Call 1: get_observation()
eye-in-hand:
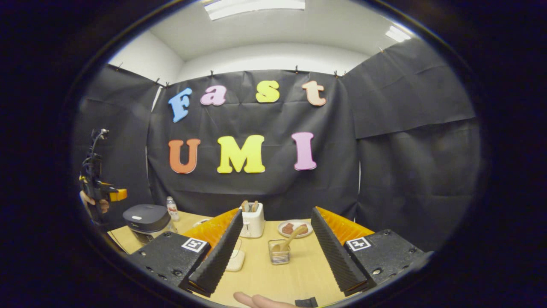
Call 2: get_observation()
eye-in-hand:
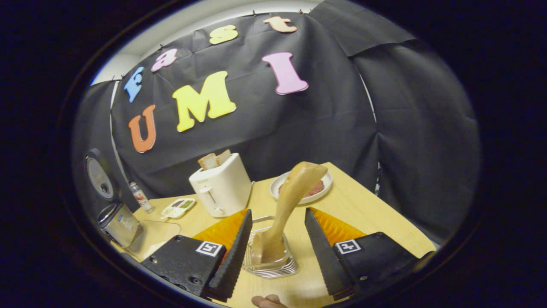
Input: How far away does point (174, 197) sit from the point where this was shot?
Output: ~59.6 cm.
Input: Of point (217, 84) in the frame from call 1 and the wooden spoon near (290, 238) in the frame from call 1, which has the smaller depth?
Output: The wooden spoon near (290, 238) in the frame from call 1.
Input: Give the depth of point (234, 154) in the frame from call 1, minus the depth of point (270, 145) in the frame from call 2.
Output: 31.2 cm.
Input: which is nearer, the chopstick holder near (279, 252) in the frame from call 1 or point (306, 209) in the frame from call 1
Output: The chopstick holder near (279, 252) in the frame from call 1.
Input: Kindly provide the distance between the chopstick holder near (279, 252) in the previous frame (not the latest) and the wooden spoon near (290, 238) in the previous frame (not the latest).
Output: ~7.9 cm.
